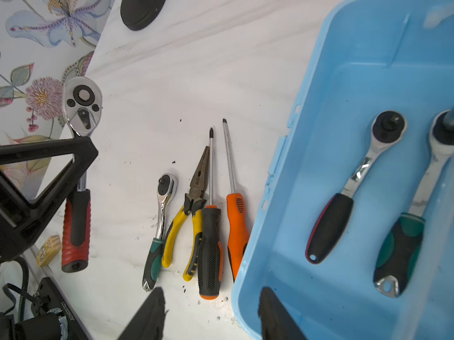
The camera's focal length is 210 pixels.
> How much must you move, and which ways, to put your fingers on the light-blue tool box @ <386, 62>? I need it in millimeters. Reply in plain English.
Travel 178 mm right, 90 mm up and 174 mm forward.
> From the wrist camera, does the orange screwdriver @ <236, 205> show up left or right of the gripper? Reply in plain English.
My answer: right.
> how far to the green ratchet @ <401, 247> from the fingertips
I need it in millimeters. Reply in plain English.
The fingertips are 175 mm from the green ratchet @ <401, 247>.
